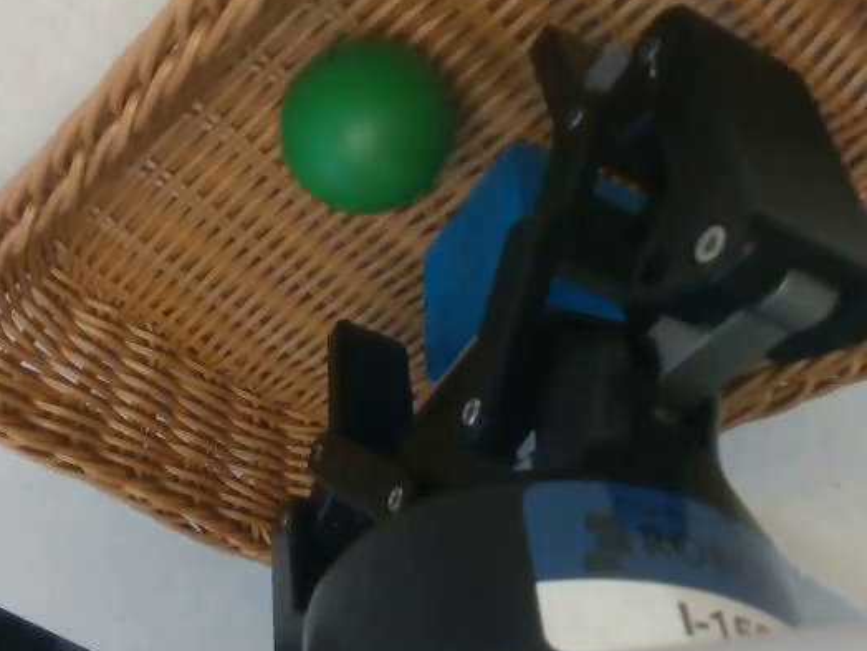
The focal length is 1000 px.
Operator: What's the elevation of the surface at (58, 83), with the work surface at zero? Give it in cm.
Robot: about 0.0 cm
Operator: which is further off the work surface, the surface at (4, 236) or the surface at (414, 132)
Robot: the surface at (4, 236)
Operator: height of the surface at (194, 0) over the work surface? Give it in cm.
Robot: about 6.4 cm
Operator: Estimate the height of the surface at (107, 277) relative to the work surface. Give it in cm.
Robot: about 1.5 cm
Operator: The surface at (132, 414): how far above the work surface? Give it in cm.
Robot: about 4.1 cm
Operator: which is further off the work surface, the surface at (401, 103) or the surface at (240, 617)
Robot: the surface at (401, 103)
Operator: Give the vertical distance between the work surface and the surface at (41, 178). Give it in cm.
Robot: about 6.5 cm
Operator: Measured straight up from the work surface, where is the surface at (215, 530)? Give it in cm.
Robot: about 6.0 cm
